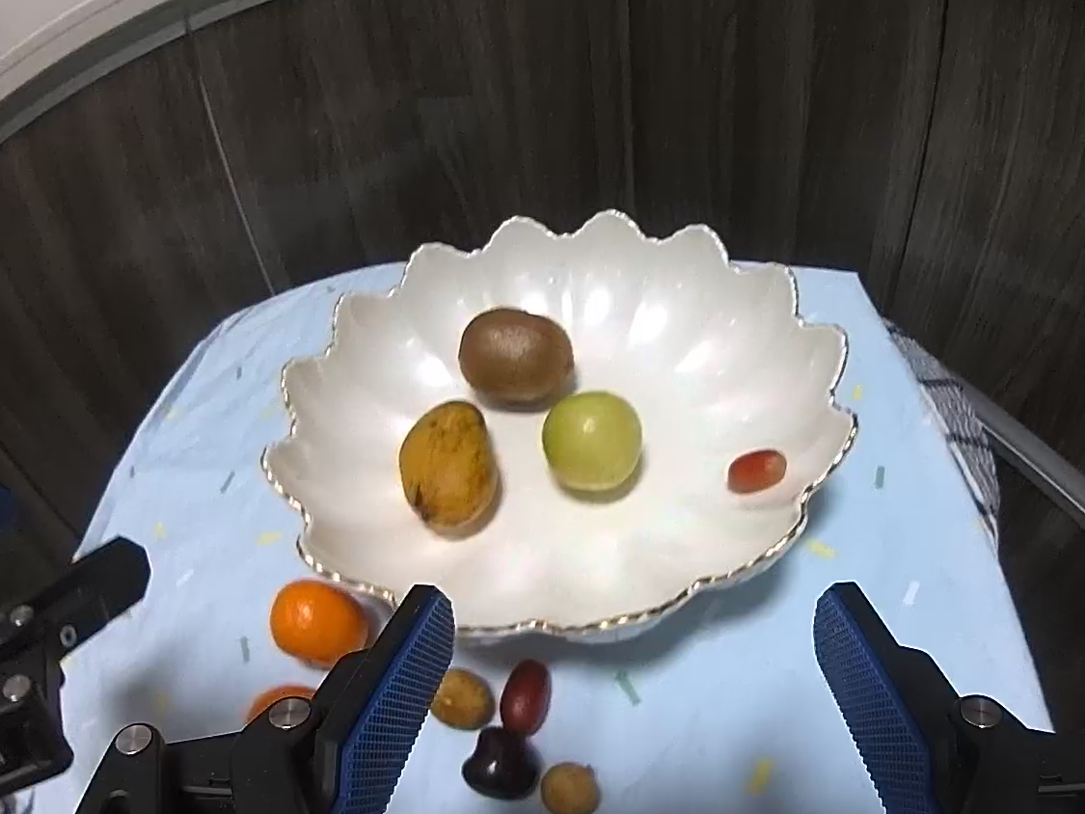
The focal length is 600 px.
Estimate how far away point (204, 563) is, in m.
0.268
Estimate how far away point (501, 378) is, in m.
0.310
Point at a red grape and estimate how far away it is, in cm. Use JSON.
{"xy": [757, 470], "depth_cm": 26.9}
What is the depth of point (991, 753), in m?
0.060
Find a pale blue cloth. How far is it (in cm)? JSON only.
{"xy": [895, 540], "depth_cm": 26.7}
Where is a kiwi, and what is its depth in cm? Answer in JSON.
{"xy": [516, 359], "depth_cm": 30.8}
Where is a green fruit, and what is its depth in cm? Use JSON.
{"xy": [591, 441], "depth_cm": 26.5}
